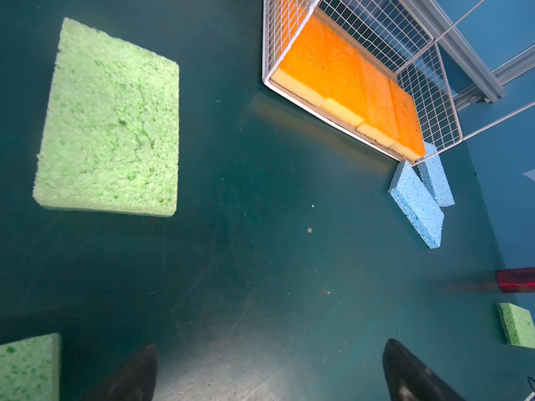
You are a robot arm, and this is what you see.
If the robot exchanged the positions of the green sponge at x=108, y=156 and the orange sponge at x=409, y=145, would the green sponge at x=108, y=156 appear on the left or right of the orange sponge at x=409, y=145?
Options: left | right
right
Nudge the green sponge at x=108, y=156 a little leftward in the picture: are the orange sponge at x=409, y=145 and the green sponge at x=108, y=156 then closer together or further apart?
Options: closer together | further apart
further apart
Would the lens need a longer focus distance for the blue sponge at x=414, y=199 than for the green sponge at x=108, y=156?
Options: no | yes
yes
